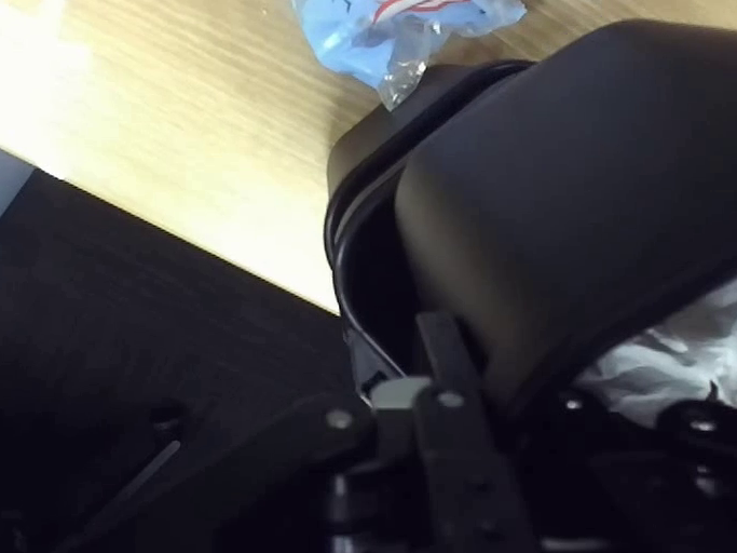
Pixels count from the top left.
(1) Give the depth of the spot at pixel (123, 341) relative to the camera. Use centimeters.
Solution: It's roughly 138 cm from the lens.
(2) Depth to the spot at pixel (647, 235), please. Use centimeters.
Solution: Close to 13 cm.
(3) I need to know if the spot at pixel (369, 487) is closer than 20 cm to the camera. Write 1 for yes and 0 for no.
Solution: 1
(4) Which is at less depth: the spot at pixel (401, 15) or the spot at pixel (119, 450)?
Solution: The spot at pixel (401, 15) is the nearer one.
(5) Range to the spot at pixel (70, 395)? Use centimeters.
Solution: Roughly 141 cm from the viewpoint.
